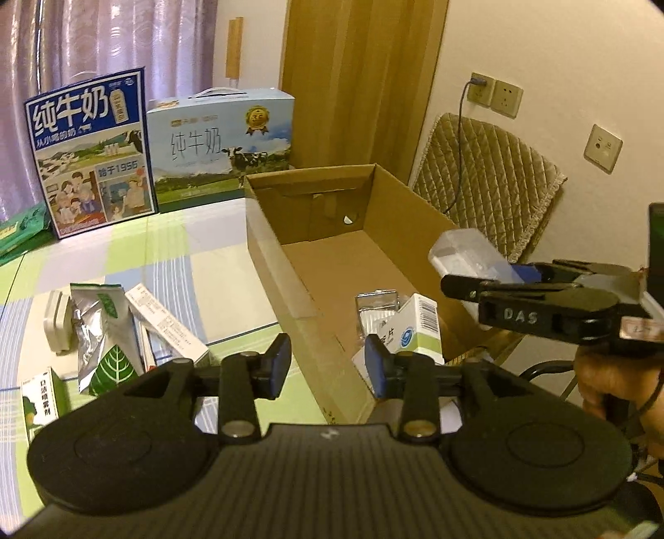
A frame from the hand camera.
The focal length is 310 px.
Query: Where in the image can you see a long white carton?
Result: [166, 321]
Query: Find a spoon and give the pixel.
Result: This photo doesn't show any spoon.
Query: Please report the distance between the lens and the silvery packet at [103, 323]. Roughly is fine. Answer in a sentence.
Result: The distance from the camera to the silvery packet at [103, 323] is 27 cm.
Query: Now find how far the open cardboard box at [270, 232] is from the spot at pixel [482, 199]. Roughly is fine. Answer in a sentence.
Result: In the real scene, the spot at pixel [482, 199] and the open cardboard box at [270, 232] are separated by 64 cm, point to point.
